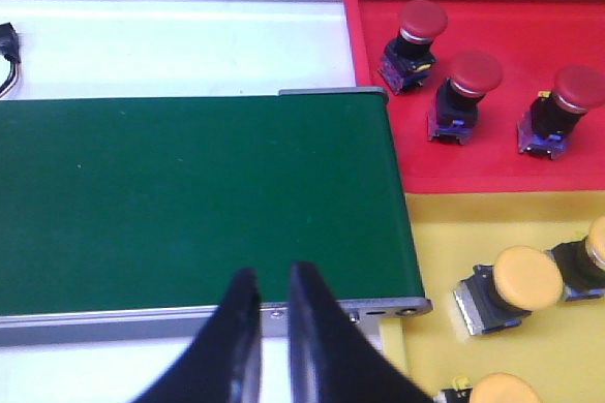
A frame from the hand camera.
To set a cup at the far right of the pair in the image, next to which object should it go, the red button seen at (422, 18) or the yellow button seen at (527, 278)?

the yellow button

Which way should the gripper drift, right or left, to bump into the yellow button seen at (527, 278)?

right

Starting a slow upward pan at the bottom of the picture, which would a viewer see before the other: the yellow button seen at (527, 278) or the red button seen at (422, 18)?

the yellow button

